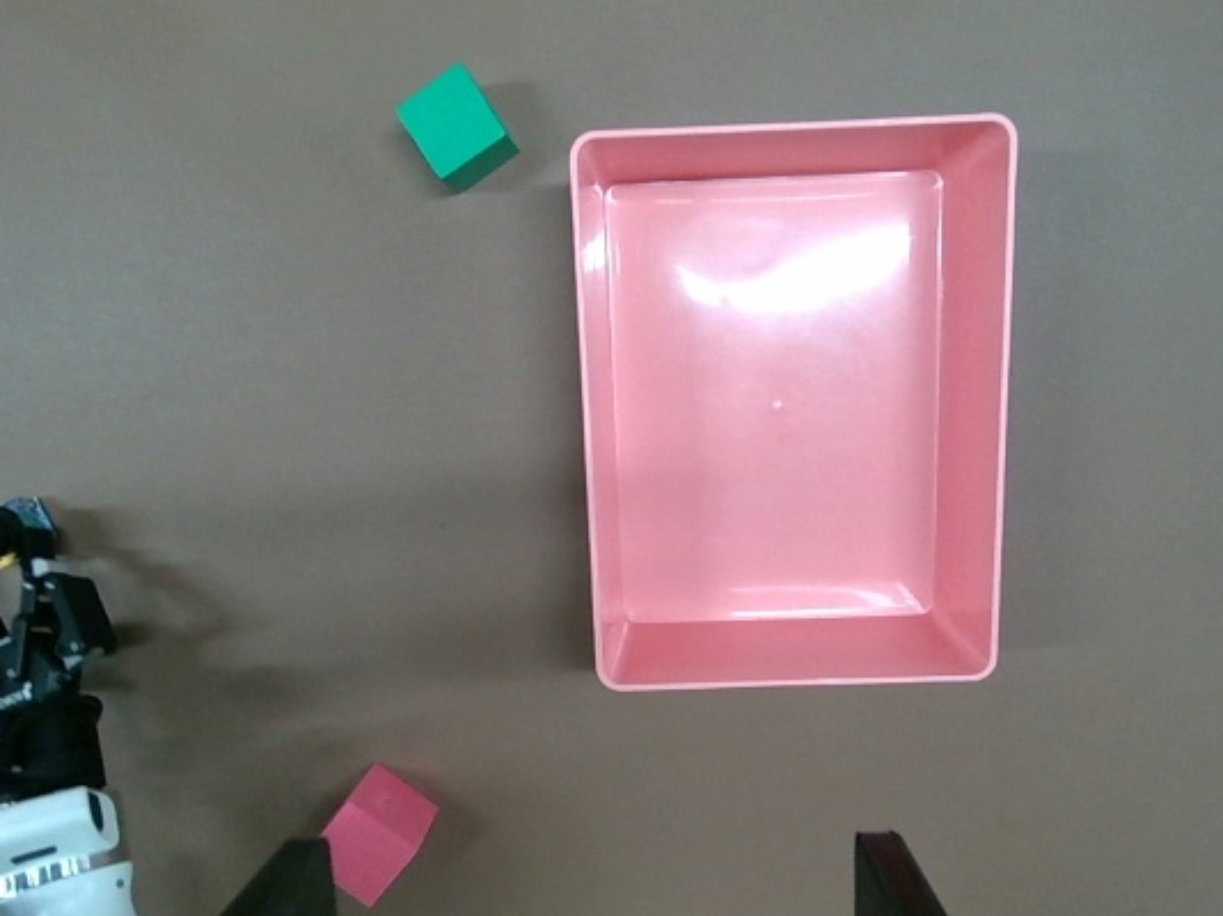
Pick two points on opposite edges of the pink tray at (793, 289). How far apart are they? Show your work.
Real size ≈ 32.5 cm
Edges: (792, 126), (815, 681)
Size in the image = √((815 − 792)² + (681 − 126)²) = 555 px
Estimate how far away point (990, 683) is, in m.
0.637
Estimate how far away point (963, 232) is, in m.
0.544
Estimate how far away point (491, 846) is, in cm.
67.9
